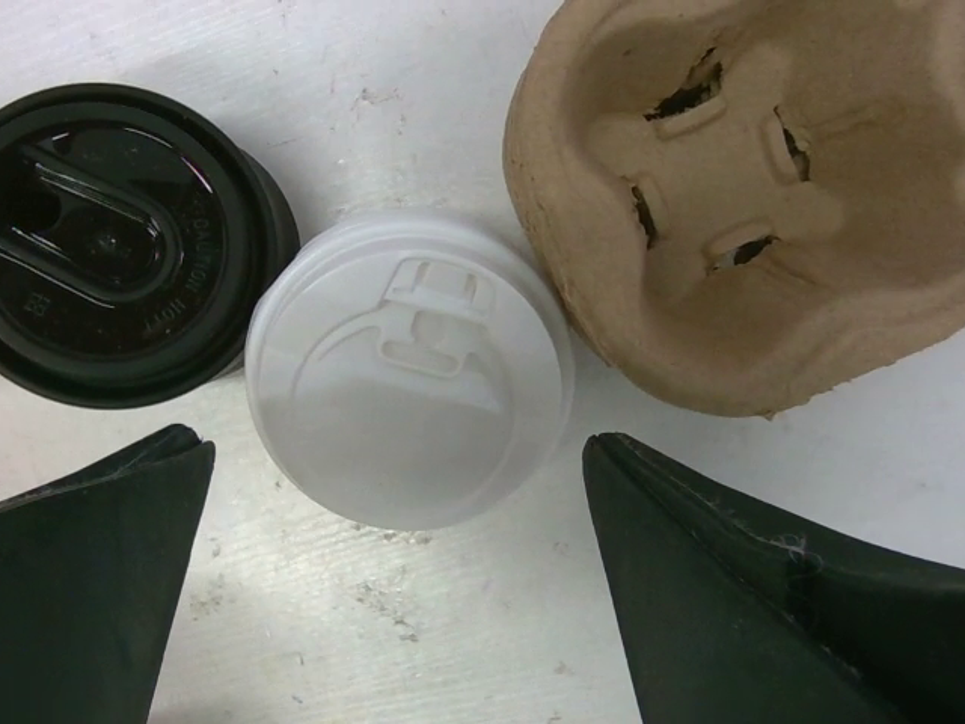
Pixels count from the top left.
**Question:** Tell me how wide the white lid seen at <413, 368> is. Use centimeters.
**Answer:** 8.5 cm

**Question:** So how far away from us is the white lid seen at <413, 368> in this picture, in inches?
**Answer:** 6.7 in

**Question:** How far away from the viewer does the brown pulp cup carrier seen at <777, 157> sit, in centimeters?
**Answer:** 17.8 cm

